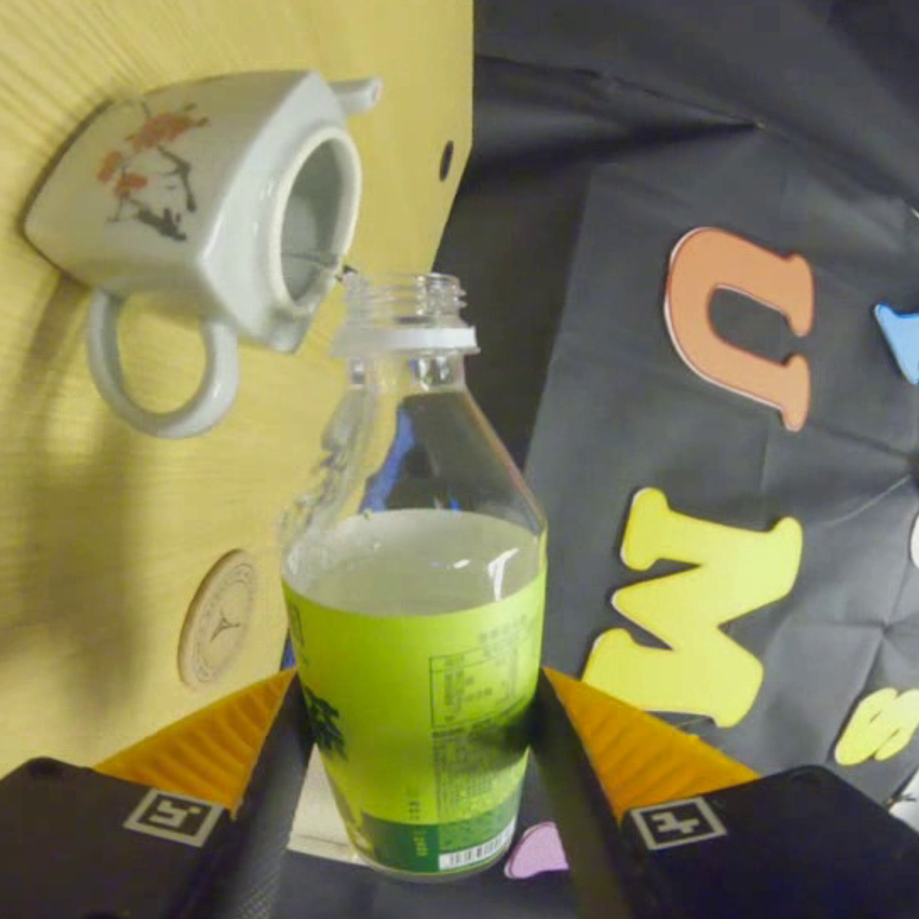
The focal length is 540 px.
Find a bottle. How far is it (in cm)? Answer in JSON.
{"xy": [417, 528], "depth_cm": 10.2}
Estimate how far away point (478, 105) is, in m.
0.82
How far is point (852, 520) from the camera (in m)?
0.73
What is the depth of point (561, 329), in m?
0.73
